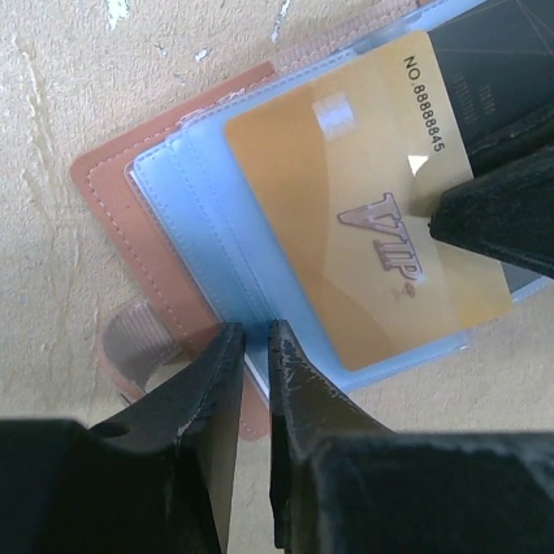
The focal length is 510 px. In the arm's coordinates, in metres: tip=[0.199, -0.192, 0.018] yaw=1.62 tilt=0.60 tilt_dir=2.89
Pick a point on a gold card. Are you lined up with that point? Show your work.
Gold card: at (350, 158)
Spot straight below the gripper: (251, 322)
Offset right in the picture: about 0.024 m
Offset up in the picture: about 0.051 m
Picture right, in the arm's axes = (cos(yaw), sin(yaw)) = (cos(1.62), sin(1.62)) = (-0.049, 0.999)
Picture up, in the arm's axes = (-sin(yaw), cos(yaw)) = (-0.999, -0.049)
Move = offset right * picture right + offset up * picture up = 0.024 * (-0.049, 0.999) + 0.051 * (-0.999, -0.049) = (-0.052, 0.021) m
Target = tip + move = (0.199, -0.192) + (-0.052, 0.021) = (0.147, -0.171) m
Distance to move = sqrt((-0.052)^2 + 0.021^2) = 0.056 m
Lined up (within 0.02 m)? 0.056 >= 0.02, so no
